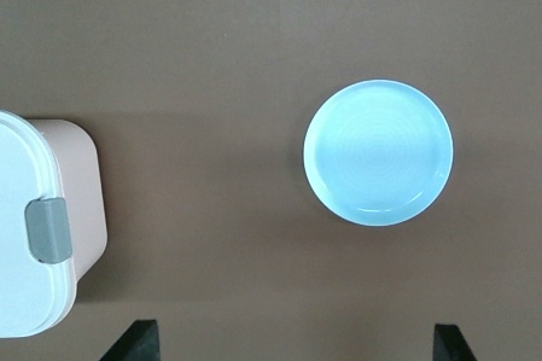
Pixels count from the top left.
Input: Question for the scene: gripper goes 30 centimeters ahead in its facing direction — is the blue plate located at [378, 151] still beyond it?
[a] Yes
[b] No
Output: a
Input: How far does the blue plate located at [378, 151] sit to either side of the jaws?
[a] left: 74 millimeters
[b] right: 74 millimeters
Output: b
